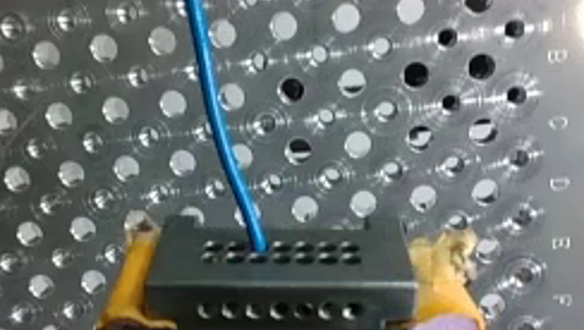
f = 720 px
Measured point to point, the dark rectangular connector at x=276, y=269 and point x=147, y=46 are 0.156 metres apart.
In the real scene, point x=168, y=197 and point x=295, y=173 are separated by 0.046 metres, point to point.
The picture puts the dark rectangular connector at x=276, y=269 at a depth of 0.109 metres.
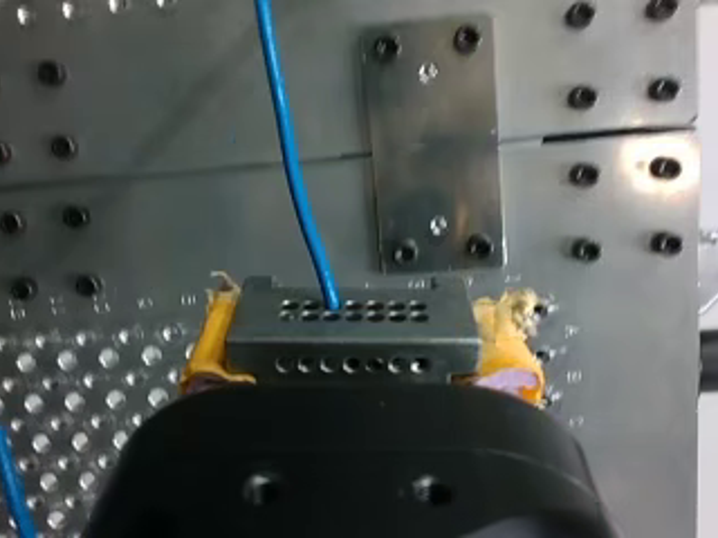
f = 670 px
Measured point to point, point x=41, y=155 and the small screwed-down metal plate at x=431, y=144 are 0.169 metres apart.
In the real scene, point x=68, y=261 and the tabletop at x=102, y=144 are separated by 0.054 metres, point to point.
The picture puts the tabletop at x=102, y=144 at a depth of 0.291 metres.
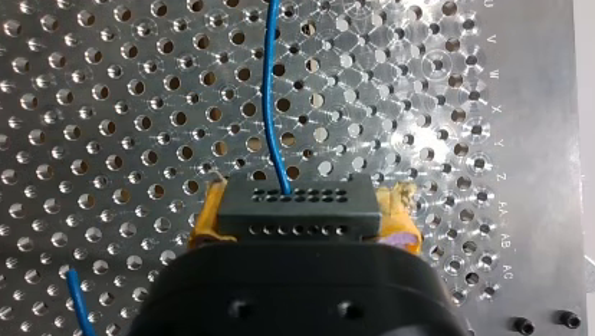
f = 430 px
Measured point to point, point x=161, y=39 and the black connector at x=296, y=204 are 0.189 metres apart.
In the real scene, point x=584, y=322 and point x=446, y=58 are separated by 0.197 metres, point to point.
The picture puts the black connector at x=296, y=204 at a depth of 0.112 metres.
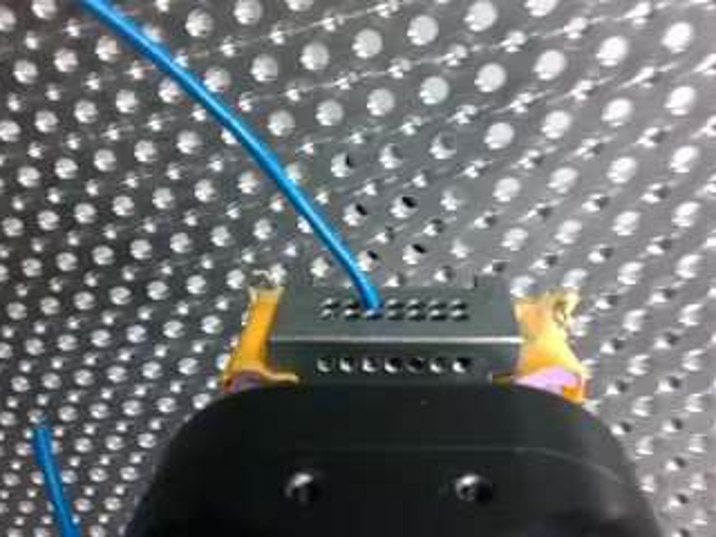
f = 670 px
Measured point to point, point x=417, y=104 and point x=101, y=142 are 0.131 metres apart.
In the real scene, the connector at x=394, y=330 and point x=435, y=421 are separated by 0.029 metres, point to point.
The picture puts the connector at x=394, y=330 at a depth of 0.109 metres.
